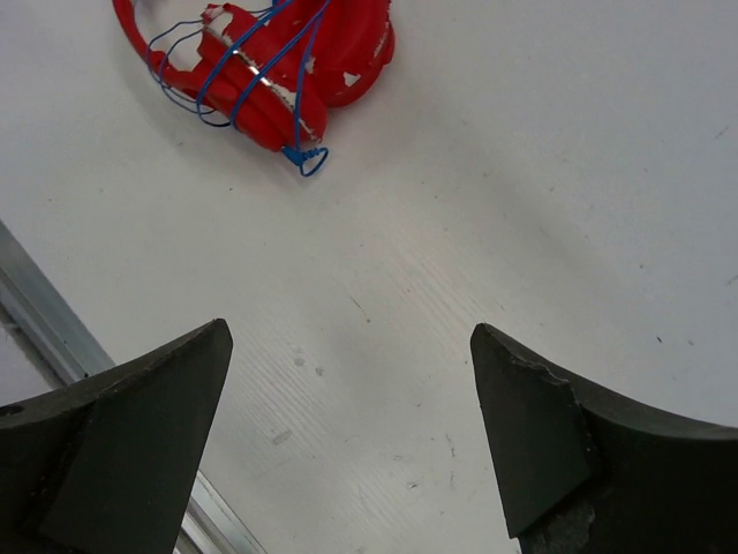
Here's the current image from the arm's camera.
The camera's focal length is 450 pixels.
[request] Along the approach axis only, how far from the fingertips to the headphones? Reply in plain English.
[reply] I'd say 17.3 centimeters.
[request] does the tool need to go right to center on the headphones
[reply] Nope
